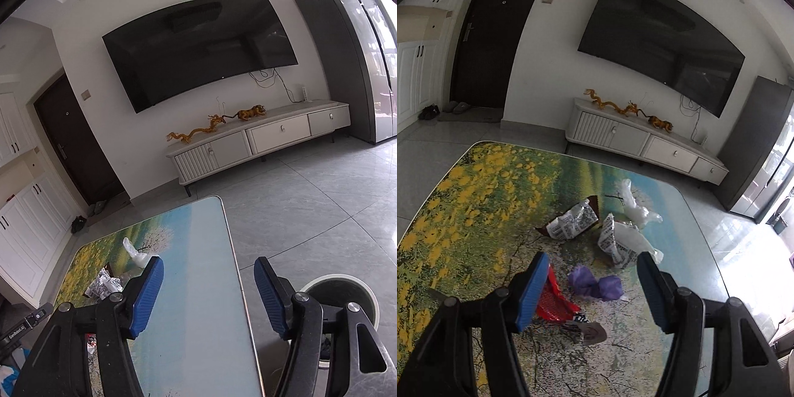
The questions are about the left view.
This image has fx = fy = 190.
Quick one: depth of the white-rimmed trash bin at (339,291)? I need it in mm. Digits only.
358
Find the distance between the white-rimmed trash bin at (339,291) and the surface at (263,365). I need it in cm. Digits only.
35.9
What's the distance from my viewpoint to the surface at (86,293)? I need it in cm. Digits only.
35.1
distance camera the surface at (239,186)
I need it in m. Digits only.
1.421
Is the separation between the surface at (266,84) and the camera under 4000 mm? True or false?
True.
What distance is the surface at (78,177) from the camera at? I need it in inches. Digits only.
91.3
